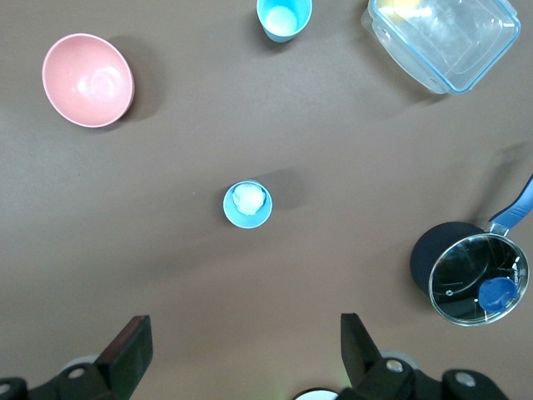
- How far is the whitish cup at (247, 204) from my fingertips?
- 42.7cm
